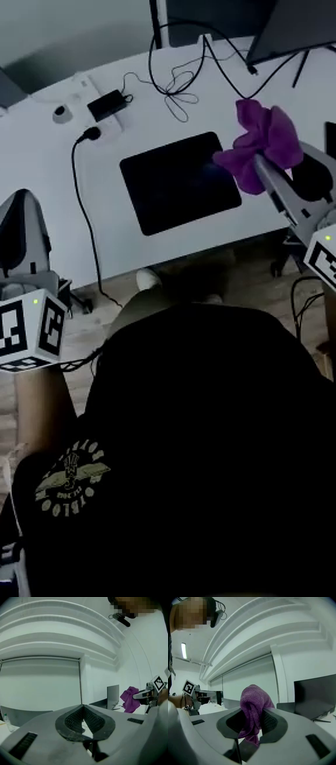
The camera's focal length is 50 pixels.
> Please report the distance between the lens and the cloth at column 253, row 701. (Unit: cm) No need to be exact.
8 centimeters
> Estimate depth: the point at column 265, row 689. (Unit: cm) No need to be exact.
83 centimeters
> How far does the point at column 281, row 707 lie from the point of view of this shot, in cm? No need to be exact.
45 centimeters
